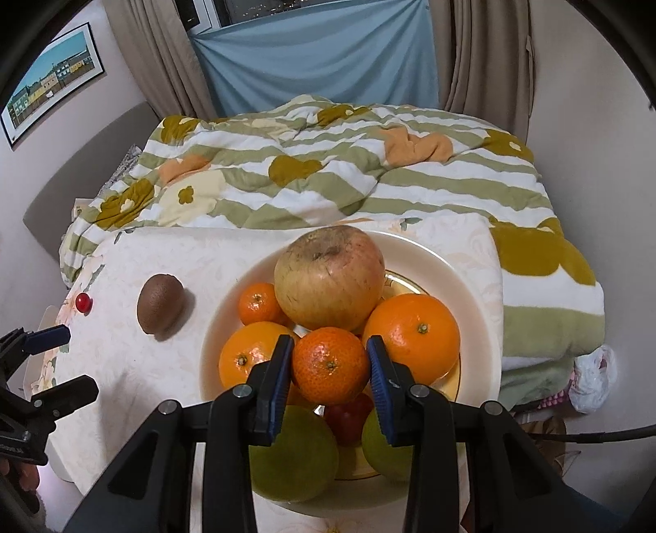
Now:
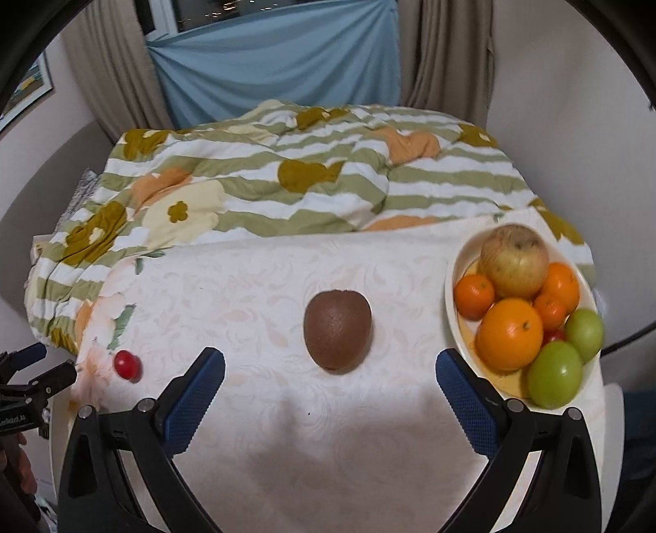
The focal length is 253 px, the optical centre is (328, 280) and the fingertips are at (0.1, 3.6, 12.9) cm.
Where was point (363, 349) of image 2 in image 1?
[175, 327]
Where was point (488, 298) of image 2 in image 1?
[257, 312]
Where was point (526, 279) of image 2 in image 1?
[305, 301]
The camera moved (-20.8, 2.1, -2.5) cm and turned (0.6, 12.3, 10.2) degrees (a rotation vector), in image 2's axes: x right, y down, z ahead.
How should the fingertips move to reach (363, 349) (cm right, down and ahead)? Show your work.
In image 1: (175, 327)
Lens distortion: too large to triangulate
Depth by eye ≈ 18.3 cm
Right of the camera ≈ 2.6 cm
Down from the camera ≈ 5.2 cm
From the fingertips = (right, down, depth) - fingertips = (2.6, 5.2, 18.3) - (0.1, 3.6, 12.9) = (2.5, 1.6, 5.4) cm
Would the fingertips close on that exact spot? no
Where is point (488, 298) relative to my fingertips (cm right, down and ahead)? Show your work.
In image 1: (257, 312)
Lens distortion: too large to triangulate
Depth by eye ≈ 17.7 cm
Right of the camera ≈ 13.1 cm
Down from the camera ≈ 1.5 cm
From the fingertips = (right, down, depth) - fingertips = (13.1, 1.5, 17.7) - (0.1, 3.6, 12.9) = (13.0, -2.1, 4.8) cm
Would the fingertips close on that exact spot? no
